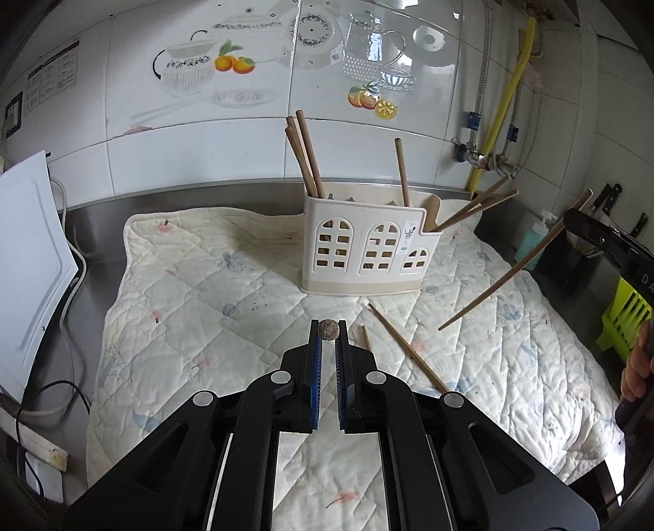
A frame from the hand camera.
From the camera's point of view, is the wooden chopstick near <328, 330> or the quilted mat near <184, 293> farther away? Farther: the quilted mat
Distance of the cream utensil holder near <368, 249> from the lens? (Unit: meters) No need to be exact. Close to 0.32m.
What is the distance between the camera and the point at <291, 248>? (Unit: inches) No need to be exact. 17in.
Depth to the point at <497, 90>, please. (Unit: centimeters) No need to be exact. I'd estimate 40cm.
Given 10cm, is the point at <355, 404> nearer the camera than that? Yes
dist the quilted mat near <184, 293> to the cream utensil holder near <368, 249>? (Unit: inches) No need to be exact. Approximately 10in.
